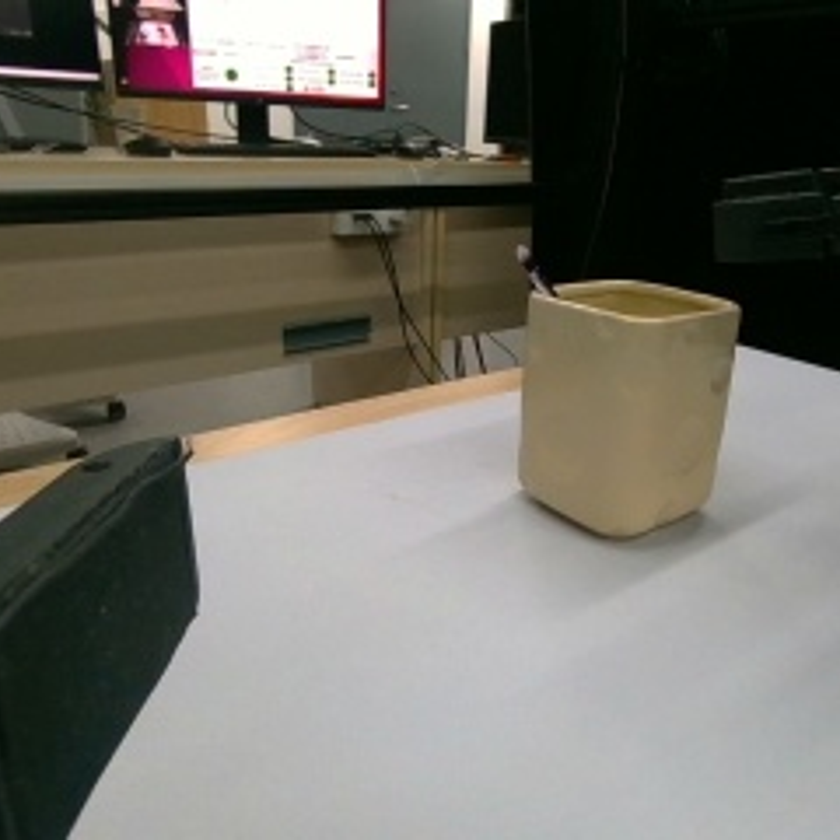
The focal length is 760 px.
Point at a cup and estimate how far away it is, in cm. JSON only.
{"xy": [628, 411], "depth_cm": 33.5}
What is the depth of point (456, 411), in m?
0.535
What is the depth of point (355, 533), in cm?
36.7
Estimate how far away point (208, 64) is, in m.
1.642
